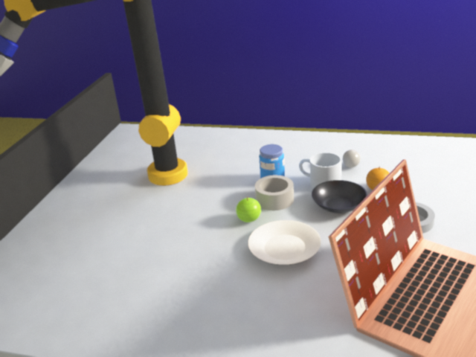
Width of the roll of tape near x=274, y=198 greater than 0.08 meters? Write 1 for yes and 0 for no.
1

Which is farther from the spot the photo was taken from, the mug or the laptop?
the mug

